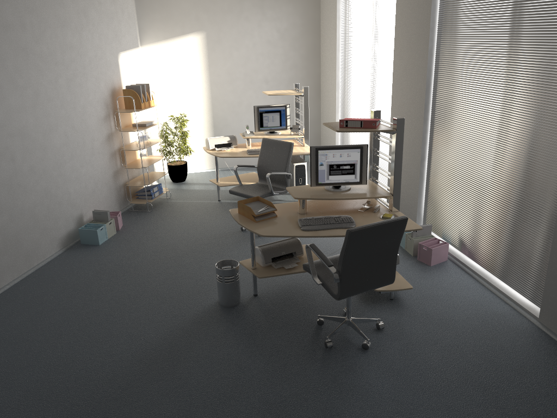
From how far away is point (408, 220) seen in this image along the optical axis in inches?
162

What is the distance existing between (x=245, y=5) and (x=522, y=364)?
6630 millimetres

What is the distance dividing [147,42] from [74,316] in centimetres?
499

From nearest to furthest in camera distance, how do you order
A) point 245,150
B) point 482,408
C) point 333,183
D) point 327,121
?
point 482,408
point 333,183
point 245,150
point 327,121

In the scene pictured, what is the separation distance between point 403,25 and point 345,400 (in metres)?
4.17

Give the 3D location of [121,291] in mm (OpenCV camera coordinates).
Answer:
(-1504, 787, 4607)

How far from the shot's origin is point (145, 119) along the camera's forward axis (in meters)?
7.22

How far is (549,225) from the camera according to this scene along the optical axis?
374 centimetres

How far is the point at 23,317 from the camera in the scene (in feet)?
13.9

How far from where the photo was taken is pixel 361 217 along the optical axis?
4.20 m

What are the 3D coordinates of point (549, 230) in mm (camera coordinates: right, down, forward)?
(2105, 167, 3752)

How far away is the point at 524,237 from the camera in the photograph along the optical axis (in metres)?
4.03

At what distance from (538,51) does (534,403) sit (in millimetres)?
2521

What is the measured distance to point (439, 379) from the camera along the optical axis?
332cm

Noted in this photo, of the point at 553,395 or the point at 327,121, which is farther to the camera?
the point at 327,121

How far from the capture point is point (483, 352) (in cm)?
357

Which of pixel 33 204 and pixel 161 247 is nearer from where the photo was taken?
pixel 33 204

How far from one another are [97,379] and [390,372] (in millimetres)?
2075

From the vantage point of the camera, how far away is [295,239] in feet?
14.9

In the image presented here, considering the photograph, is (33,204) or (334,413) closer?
(334,413)

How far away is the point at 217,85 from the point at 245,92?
488mm

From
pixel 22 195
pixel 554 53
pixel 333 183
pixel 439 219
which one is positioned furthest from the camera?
pixel 439 219

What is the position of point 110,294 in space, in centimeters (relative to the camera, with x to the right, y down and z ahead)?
(-159, 81, 457)
